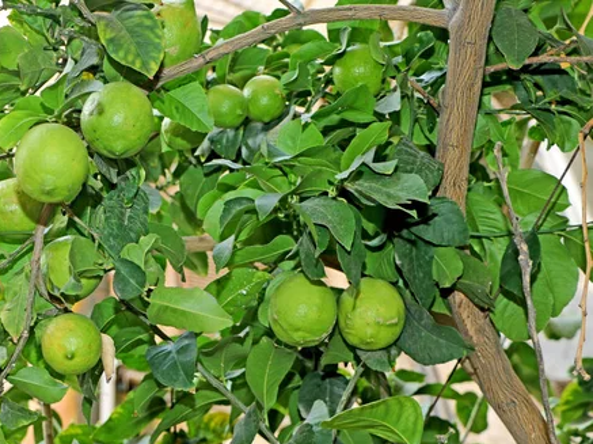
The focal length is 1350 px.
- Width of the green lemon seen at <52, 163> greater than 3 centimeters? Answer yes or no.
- Yes
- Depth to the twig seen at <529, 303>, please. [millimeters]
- 1106 millimeters
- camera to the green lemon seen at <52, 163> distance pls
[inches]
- 43.4 inches
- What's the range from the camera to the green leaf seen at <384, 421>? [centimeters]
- 111.6 centimeters
